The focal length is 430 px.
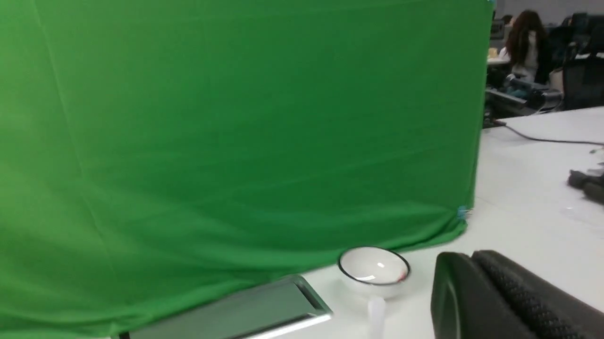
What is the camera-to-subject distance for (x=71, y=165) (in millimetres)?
510

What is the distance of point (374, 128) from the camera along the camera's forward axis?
2.271 feet

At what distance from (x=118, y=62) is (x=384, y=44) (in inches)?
14.82

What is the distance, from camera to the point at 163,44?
0.509m

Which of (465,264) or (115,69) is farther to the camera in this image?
(115,69)

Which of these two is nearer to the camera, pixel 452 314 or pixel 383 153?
pixel 452 314

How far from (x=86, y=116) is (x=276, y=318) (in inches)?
14.48

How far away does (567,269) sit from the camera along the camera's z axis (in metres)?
0.803

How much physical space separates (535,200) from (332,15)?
82.1cm

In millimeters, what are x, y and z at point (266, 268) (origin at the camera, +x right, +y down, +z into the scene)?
(-59, 149, 679)

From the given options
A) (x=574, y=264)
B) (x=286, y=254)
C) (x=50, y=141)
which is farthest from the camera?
(x=574, y=264)

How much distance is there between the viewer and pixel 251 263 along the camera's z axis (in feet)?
2.166

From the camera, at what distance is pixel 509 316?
88mm

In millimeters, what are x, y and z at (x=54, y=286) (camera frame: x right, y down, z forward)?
(-322, 144, 552)

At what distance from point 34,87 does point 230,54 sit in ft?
0.733

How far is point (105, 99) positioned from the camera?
0.502m

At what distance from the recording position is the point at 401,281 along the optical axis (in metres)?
0.657

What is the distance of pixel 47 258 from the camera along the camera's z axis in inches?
21.07

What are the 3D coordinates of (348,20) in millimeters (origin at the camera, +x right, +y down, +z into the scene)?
(63, -219, 607)

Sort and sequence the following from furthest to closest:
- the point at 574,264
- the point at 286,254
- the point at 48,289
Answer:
the point at 574,264
the point at 286,254
the point at 48,289

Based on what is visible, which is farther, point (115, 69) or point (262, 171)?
point (262, 171)

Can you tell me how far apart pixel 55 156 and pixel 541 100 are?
1.493 metres

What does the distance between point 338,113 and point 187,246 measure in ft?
0.974
